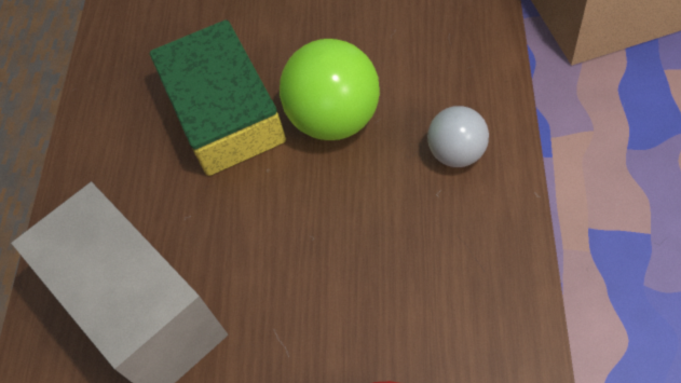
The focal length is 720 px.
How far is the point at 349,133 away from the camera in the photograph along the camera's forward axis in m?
0.48

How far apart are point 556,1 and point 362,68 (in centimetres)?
15.5

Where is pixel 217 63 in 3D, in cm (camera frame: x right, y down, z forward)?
(-8.4, -8.8, 50.5)

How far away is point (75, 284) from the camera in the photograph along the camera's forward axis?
0.40 meters

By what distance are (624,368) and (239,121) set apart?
0.28 m

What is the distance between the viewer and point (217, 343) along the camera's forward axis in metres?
0.44

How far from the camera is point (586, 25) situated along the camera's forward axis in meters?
0.48

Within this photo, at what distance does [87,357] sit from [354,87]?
0.23 m

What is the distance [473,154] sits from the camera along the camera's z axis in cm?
46.0

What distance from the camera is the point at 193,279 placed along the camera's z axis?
465 mm

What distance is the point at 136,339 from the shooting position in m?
0.38

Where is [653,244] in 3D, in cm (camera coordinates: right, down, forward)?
(19.4, 3.3, 44.0)

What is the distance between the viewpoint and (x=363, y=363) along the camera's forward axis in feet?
1.39
